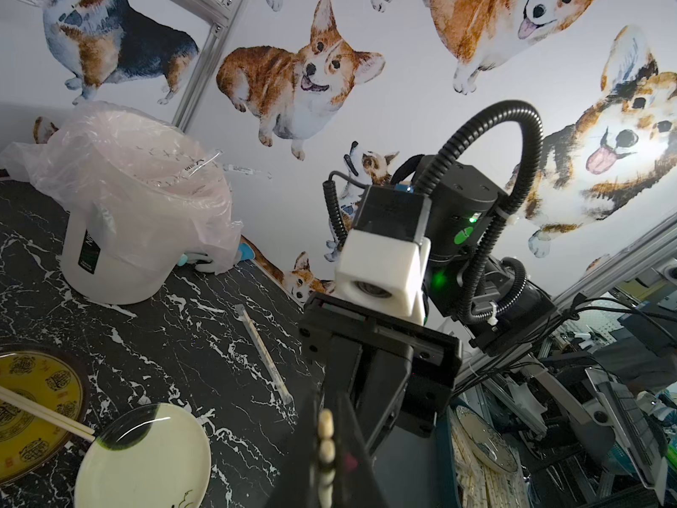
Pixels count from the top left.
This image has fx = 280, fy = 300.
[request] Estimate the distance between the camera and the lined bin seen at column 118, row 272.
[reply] I'd estimate 41.4 cm.
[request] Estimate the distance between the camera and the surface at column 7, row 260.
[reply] I'd estimate 40.2 cm.
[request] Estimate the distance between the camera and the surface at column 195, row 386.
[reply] I'd estimate 46.3 cm.
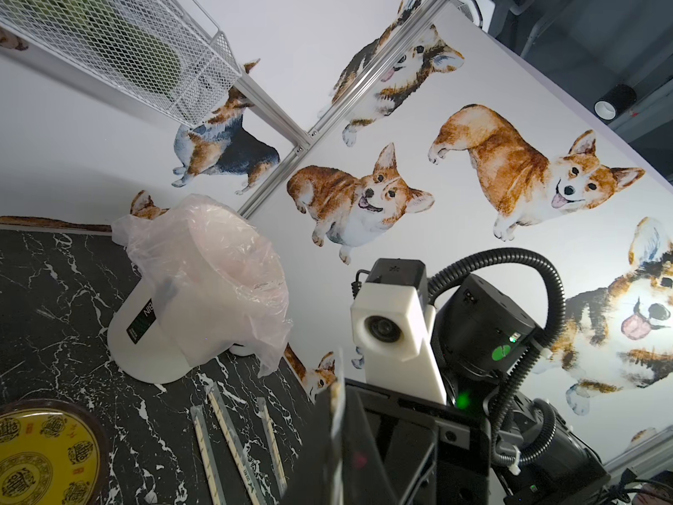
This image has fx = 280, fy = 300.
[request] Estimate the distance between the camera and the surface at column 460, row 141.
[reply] I'd estimate 72.7 cm.
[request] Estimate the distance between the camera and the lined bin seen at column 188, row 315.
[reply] I'd estimate 37.4 cm.
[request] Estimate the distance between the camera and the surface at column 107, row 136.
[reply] I'd estimate 49.1 cm.
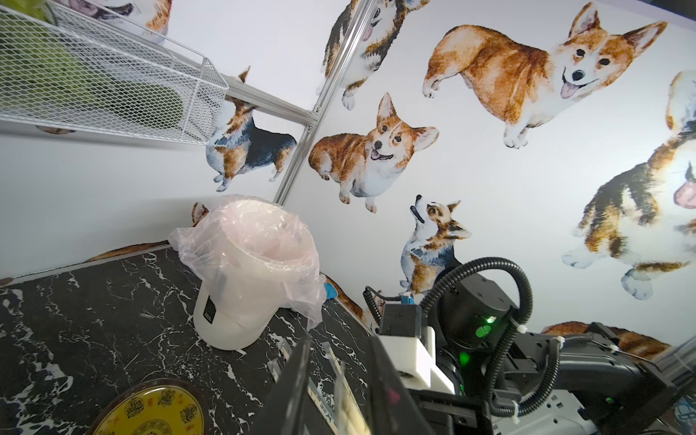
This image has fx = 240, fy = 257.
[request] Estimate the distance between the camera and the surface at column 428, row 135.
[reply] I'd estimate 68.9 cm.
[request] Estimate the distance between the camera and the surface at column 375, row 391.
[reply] I'd estimate 8.0 cm.
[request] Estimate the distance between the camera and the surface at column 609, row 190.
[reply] I'd estimate 52.3 cm.
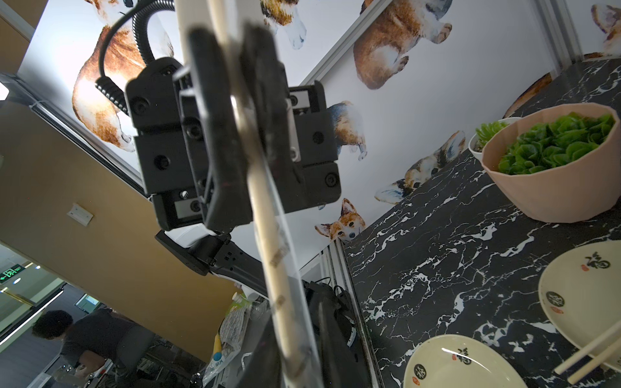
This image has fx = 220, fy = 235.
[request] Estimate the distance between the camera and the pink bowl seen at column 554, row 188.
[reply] I'd estimate 28.6 cm.
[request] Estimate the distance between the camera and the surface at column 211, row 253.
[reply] I'd estimate 42.4 cm.
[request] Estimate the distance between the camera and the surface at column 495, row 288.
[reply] I'd estimate 33.9 cm.
